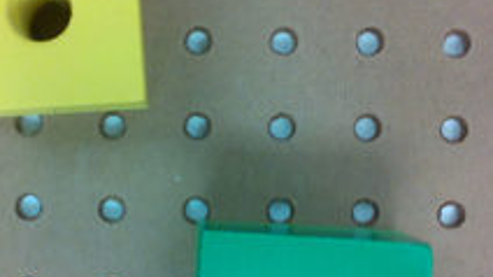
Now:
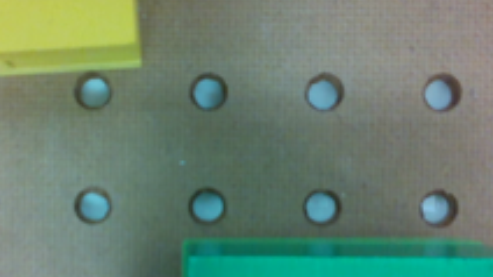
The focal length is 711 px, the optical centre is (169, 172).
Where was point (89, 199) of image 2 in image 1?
[109, 204]
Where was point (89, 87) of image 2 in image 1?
[109, 122]
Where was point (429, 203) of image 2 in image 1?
[358, 208]
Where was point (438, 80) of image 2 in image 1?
[365, 118]
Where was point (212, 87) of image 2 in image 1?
[200, 122]
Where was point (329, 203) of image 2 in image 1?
[285, 208]
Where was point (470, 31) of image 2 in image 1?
[389, 83]
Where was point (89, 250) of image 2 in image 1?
[109, 242]
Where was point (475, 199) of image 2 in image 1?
[392, 205]
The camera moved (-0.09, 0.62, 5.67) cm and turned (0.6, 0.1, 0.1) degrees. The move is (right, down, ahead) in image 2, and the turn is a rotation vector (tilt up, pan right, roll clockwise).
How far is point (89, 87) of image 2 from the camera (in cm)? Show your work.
In image 1: (109, 122)
Lens distortion: small
With the camera's turn undone = (109, 122) rotated by (-0.6, -0.1, -0.1) degrees = (108, 130)
Shift in y = 130 - 87 = 43 px
Pixels from centre = 130 - 172 = -42 px
Depth = (focal length · move down - pixels from centre · move ahead) / shift = (711 · 0.62 - (-42) · 5.67) / 43 = (440.82 - (-238.14)) / 43 = 678.96 / 43 = 15.8 cm
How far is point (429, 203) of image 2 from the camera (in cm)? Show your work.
In image 1: (358, 208)
Lens distortion: small
With the camera's turn undone = (358, 208) rotated by (-0.6, -0.1, -0.1) degrees = (357, 215)
Shift in x = 357 - 429 = -72 px
Pixels from centre = 357 - 169 = 188 px
Depth = (focal length · move right - pixels from centre · move ahead) / shift = (711 · (-0.09) - 188 · 5.67) / (-72) = (-63.99 - 1065.96) / (-72) = -1129.95 / (-72) = 15.7 cm
